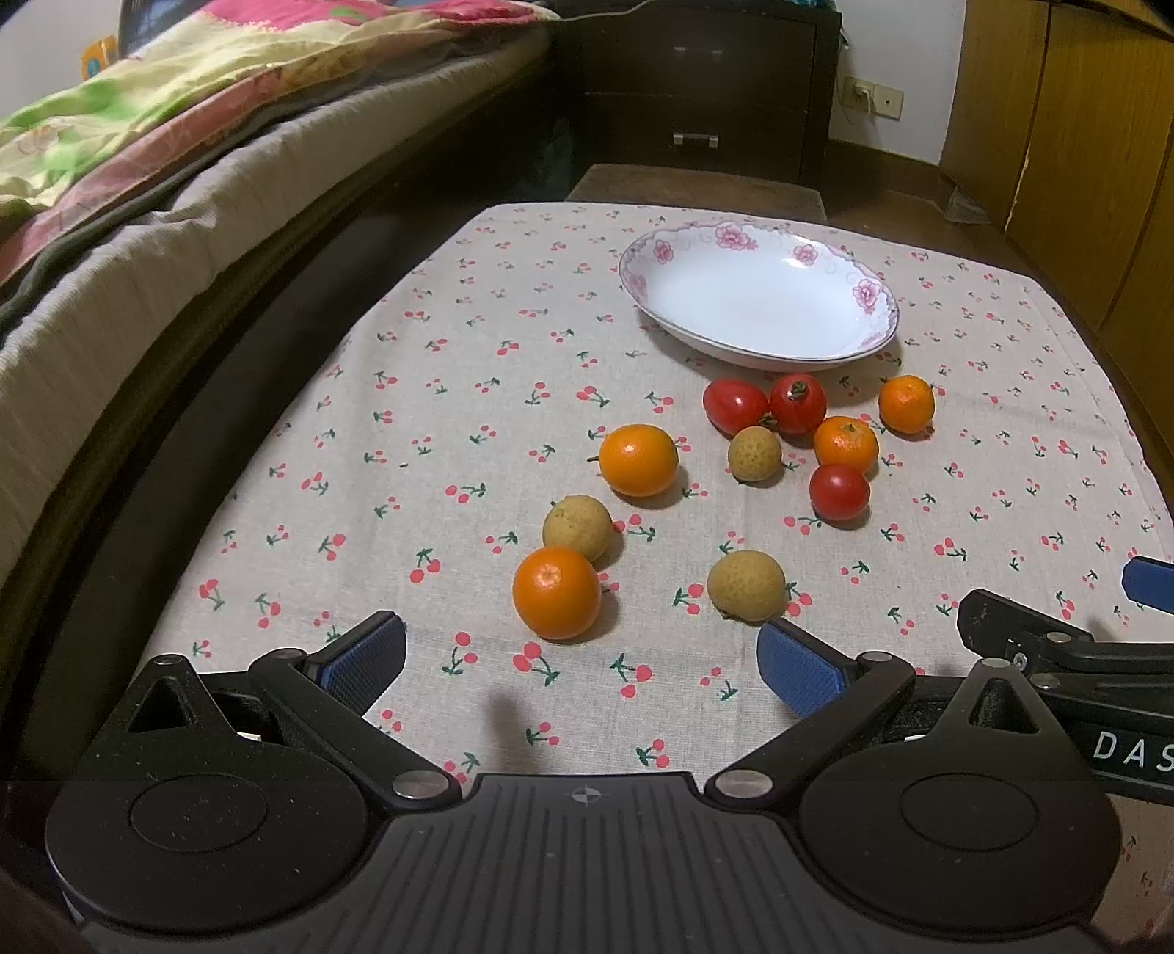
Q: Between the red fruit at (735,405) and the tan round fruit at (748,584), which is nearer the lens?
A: the tan round fruit
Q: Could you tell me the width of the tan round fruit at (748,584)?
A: 3.1 centimetres
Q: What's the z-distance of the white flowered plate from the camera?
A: It's about 35.0 centimetres away.
